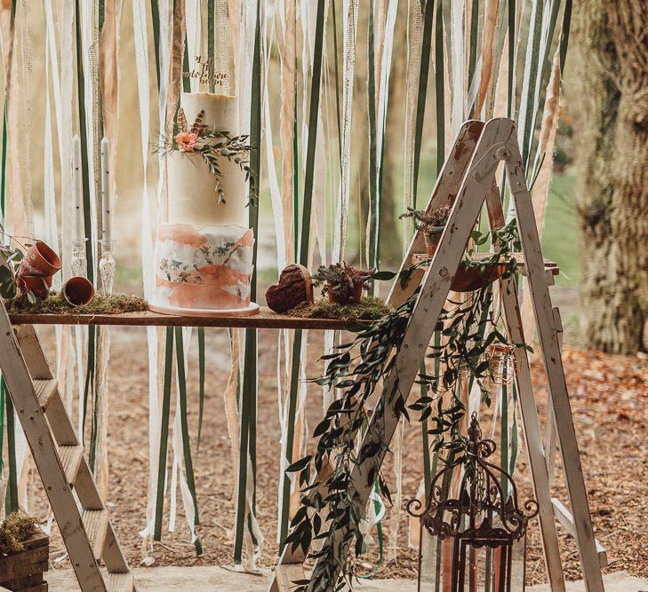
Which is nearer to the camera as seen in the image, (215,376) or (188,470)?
(188,470)

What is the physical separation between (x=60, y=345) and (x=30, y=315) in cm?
74

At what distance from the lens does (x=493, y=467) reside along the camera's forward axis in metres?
1.82

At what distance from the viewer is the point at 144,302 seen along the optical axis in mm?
1895

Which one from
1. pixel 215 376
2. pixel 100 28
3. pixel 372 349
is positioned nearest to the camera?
pixel 372 349

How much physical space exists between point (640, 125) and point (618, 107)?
258mm

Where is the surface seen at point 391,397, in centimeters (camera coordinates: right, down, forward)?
(15, 22, 168)

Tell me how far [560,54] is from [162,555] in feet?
6.98

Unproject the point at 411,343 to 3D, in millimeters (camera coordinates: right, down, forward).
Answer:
(189, 104, 1673)

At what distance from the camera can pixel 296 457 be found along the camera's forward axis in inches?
97.7

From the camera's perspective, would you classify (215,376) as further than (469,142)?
Yes

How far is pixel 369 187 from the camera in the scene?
245 cm

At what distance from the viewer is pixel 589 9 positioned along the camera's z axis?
4.36m

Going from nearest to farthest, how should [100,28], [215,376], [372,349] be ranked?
1. [372,349]
2. [100,28]
3. [215,376]

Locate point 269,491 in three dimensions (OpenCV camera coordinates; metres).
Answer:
(-0.27, 0.96, 3.78)

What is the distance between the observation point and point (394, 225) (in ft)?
16.2

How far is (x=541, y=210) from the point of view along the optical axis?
2.50m

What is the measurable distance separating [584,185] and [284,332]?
2.91 meters

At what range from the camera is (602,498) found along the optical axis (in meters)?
3.53

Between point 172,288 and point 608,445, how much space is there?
3028mm

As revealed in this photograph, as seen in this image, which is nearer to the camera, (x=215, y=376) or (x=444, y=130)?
(x=444, y=130)

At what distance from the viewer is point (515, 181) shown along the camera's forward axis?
5.51 feet

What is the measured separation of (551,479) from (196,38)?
1655 millimetres
